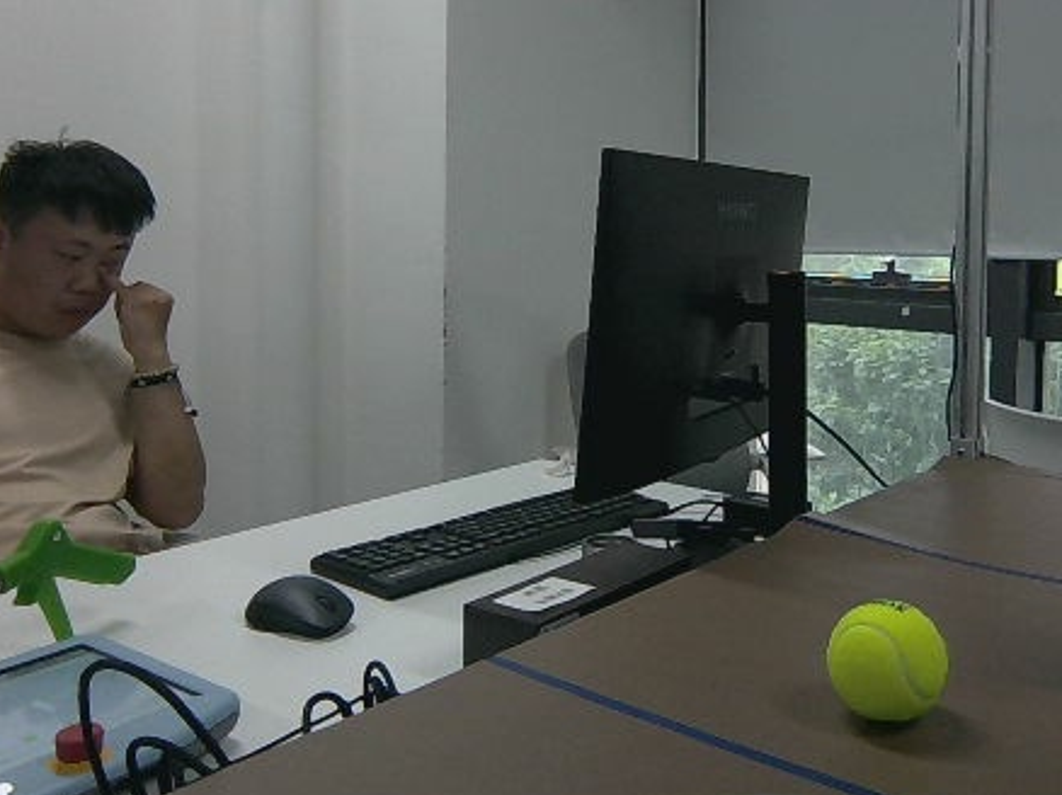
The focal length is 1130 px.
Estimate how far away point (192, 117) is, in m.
2.589
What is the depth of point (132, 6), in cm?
247.4
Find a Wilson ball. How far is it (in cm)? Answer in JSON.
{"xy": [888, 662], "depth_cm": 62.8}
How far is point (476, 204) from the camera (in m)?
2.432
